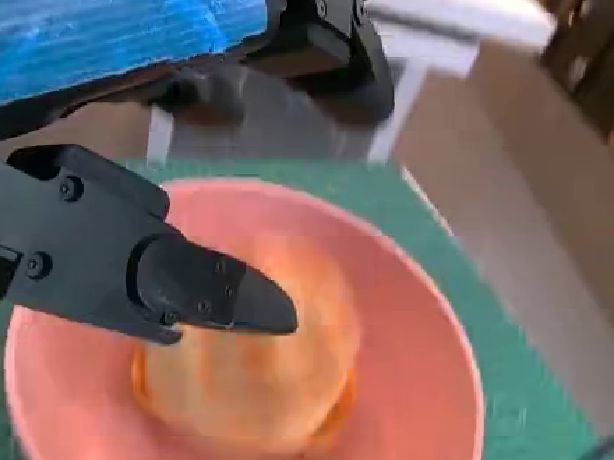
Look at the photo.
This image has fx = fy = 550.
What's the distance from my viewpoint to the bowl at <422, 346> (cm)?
27 cm
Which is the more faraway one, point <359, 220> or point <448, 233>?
Point <448, 233>
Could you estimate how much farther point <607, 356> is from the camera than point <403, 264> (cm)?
113 cm
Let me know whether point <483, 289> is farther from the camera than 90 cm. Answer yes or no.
No
